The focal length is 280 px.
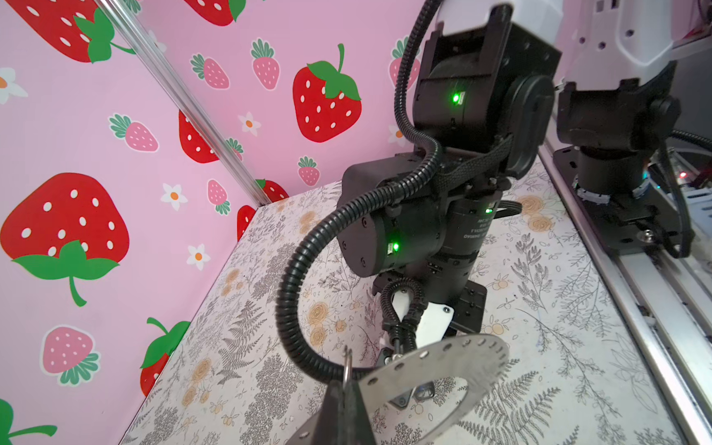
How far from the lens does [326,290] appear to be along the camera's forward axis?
1.559 ft

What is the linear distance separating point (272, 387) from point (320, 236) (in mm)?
358

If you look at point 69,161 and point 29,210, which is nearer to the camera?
point 29,210

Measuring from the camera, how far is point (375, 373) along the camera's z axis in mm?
115

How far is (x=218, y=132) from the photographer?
0.78m

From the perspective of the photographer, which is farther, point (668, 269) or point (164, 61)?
point (164, 61)

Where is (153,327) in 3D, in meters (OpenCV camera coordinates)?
(-0.423, 0.205, 0.552)

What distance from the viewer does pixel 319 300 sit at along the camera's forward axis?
468mm

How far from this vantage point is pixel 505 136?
174mm

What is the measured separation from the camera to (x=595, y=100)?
297 millimetres

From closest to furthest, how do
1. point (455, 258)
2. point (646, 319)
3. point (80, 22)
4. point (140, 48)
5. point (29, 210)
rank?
point (455, 258), point (646, 319), point (29, 210), point (80, 22), point (140, 48)

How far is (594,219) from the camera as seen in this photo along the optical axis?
349 mm

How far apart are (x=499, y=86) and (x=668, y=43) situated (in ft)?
0.72

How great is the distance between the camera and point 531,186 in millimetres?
440

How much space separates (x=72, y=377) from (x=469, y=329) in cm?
62.1

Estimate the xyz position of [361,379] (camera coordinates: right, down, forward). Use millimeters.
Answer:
(2, 60, 111)

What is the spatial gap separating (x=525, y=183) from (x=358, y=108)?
395 mm

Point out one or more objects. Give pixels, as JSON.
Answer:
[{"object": "keyring", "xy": [453, 362]}]
